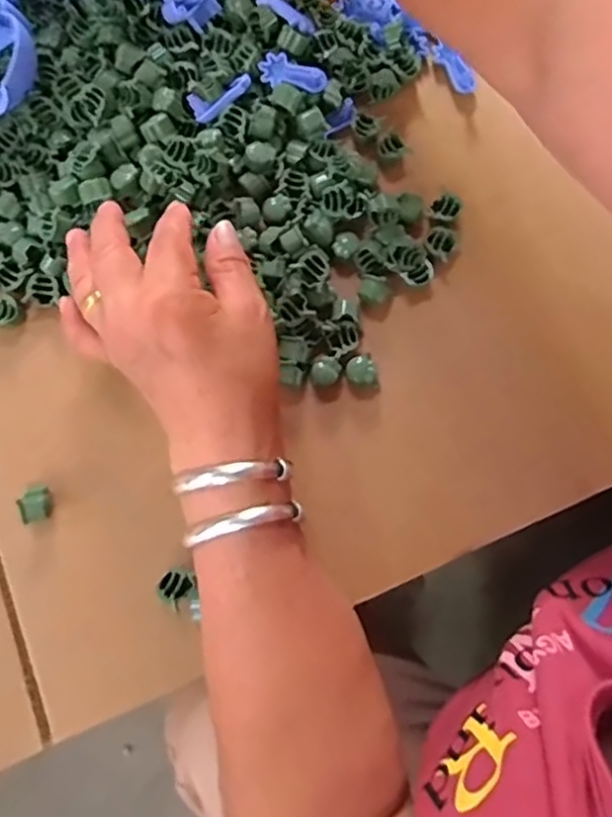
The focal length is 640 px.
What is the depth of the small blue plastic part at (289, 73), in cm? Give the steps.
Endpoints: (258, 68), (327, 79)
Physical size ≈ 4.2 cm
Size in the image = √((327 - 258)² + (79 - 68)²) = 70 px
Distance from the camera = focal length × physical size / size in the image = 640 × 4.2 / 70 = 38.4 cm
